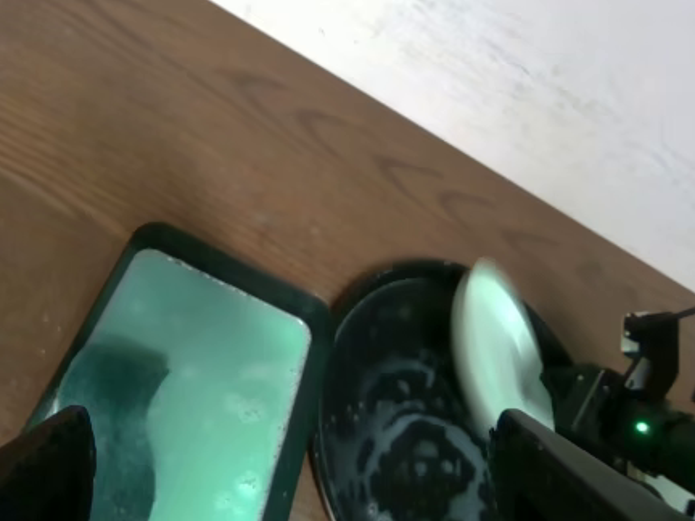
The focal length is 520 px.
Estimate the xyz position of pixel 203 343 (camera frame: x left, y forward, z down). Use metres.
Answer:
(0.118, 0.417, 0.067)

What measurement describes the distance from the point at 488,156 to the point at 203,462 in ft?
1.782

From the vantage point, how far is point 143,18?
544mm

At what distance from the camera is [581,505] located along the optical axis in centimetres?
7.1

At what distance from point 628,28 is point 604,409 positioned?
0.389 m

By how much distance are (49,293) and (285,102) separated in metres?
0.342

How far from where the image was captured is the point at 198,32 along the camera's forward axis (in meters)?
0.577

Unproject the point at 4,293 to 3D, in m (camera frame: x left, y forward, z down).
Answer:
(0.253, 0.360, 0.025)

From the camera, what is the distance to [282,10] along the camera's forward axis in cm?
60.8

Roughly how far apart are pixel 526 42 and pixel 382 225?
260 mm

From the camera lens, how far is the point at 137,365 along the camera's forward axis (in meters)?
0.382

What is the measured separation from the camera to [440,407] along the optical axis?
1.691 feet

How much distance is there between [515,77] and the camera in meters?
0.632

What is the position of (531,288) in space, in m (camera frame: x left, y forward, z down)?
(-0.225, 0.674, 0.035)

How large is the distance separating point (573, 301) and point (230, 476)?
506 mm

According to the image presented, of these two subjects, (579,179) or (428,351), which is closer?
(428,351)

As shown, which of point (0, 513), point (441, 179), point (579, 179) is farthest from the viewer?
point (579, 179)

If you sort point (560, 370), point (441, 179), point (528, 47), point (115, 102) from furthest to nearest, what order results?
point (441, 179)
point (528, 47)
point (560, 370)
point (115, 102)

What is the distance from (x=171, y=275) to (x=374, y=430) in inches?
8.74

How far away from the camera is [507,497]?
0.308 feet

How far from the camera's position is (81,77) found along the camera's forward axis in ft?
1.550

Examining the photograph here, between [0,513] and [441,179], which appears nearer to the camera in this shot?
[0,513]
